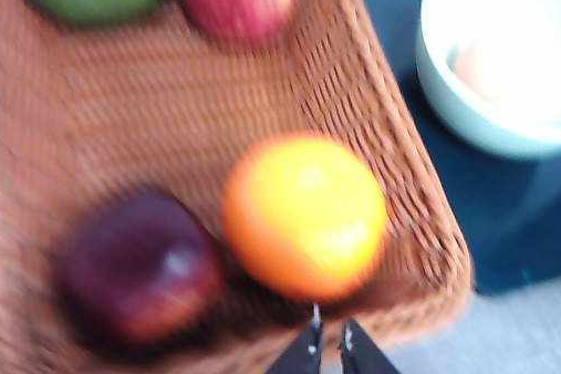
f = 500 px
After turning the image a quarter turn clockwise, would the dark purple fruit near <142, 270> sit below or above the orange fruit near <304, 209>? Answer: Above
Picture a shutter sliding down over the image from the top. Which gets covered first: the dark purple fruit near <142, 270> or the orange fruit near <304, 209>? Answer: The orange fruit
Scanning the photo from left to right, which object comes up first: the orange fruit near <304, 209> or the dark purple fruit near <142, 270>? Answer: The dark purple fruit
